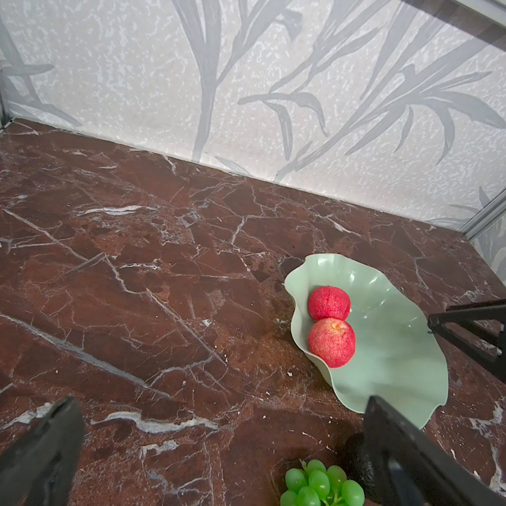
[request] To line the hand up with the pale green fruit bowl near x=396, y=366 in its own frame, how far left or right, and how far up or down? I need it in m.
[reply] Go 0.247 meters right and 0.222 meters down.
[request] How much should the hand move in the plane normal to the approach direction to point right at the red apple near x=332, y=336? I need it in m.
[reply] The gripper should go 0.143 meters right and 0.163 meters down.
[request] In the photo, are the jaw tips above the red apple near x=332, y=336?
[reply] No.
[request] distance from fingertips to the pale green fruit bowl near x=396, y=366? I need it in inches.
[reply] Distance is 15.8 inches.
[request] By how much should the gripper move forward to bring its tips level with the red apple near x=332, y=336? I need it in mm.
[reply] About 214 millimeters, forward only.
